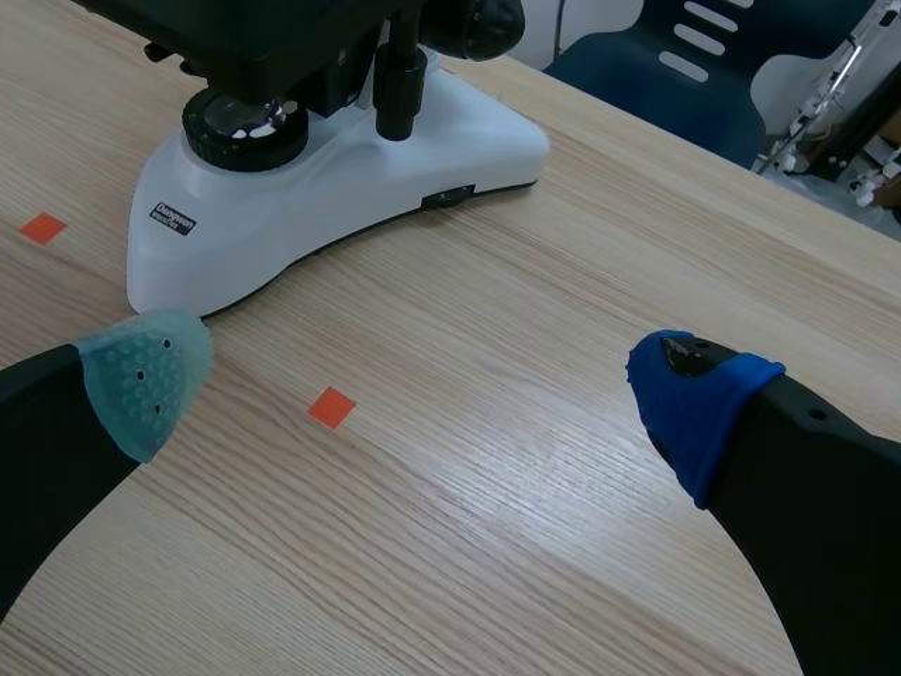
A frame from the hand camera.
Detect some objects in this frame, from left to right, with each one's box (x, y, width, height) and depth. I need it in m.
- orange square sticker: [20, 213, 46, 32]; 0.333 m
- white and black microscope: [76, 0, 473, 317]; 0.316 m
- orange square sticker: [308, 387, 48, 43]; 0.305 m
- dark blue plastic chair: [545, 0, 329, 168]; 1.090 m

